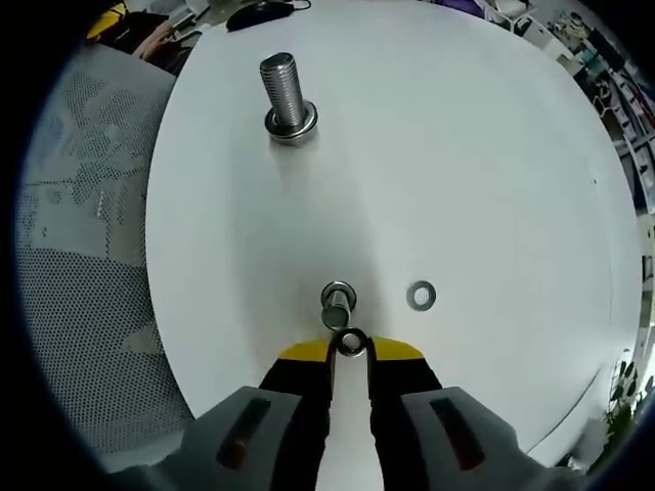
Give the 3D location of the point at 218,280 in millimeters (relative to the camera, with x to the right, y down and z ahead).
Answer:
(-83, 25, 127)

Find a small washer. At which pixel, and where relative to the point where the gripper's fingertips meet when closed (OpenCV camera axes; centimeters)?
[352, 343], offset (-0.5, 0.4, -0.7)

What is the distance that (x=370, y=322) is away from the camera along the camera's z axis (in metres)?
0.12

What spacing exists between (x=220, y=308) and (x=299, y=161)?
0.12m

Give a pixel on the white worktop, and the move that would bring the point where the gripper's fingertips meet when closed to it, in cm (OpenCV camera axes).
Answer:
(461,153), offset (8.4, -12.8, 1.6)

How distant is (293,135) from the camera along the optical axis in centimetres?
12.7

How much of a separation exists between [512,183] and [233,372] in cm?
26.9

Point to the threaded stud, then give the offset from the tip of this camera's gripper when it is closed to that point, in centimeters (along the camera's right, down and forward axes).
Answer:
[286,95], offset (-4.3, -13.9, -2.9)

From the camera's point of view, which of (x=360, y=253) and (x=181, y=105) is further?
(x=181, y=105)

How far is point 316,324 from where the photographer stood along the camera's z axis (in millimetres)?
125

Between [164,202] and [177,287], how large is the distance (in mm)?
75

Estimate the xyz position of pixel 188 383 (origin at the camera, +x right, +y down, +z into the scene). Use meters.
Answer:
(-0.125, 0.113, 0.115)

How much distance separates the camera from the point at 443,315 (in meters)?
0.13

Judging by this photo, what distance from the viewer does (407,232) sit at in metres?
0.13

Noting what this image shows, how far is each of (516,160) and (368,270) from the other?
0.18 m

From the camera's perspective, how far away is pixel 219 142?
0.469 feet

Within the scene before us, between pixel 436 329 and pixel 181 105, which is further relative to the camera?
pixel 181 105

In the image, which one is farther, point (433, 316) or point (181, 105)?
point (181, 105)

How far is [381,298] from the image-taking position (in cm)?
12.7

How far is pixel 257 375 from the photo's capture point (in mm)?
119
